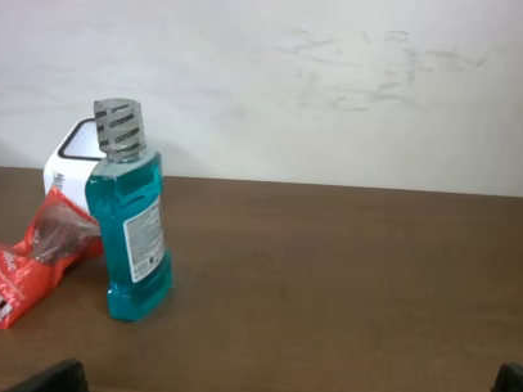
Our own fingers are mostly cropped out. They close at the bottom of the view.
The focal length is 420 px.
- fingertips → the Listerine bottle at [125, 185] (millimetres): 244
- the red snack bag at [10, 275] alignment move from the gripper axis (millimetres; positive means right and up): [-230, -105]
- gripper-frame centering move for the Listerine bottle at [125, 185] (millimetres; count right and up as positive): [-118, -24]
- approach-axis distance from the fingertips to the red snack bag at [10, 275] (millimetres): 221
